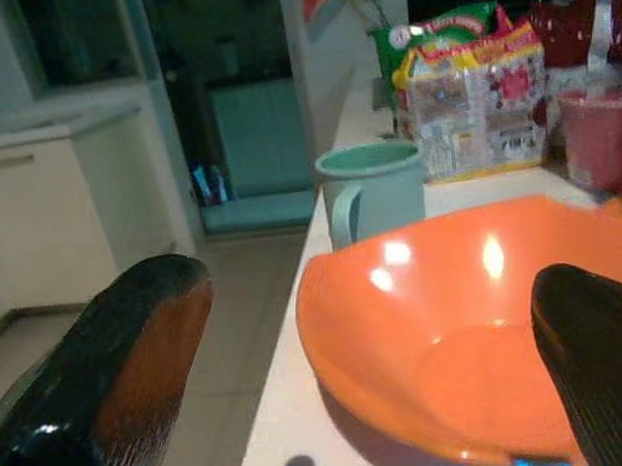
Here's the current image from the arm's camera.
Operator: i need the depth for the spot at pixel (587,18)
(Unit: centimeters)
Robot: About 47.6 cm from the camera.
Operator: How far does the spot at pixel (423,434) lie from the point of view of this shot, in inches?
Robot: Somewhere near 5.8 in.
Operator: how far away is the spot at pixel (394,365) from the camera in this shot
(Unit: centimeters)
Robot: 24.1 cm.
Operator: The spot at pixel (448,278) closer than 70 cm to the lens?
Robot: Yes.
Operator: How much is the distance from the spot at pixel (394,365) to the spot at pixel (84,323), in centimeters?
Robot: Roughly 19.0 cm.
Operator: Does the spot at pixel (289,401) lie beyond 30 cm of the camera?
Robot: No.
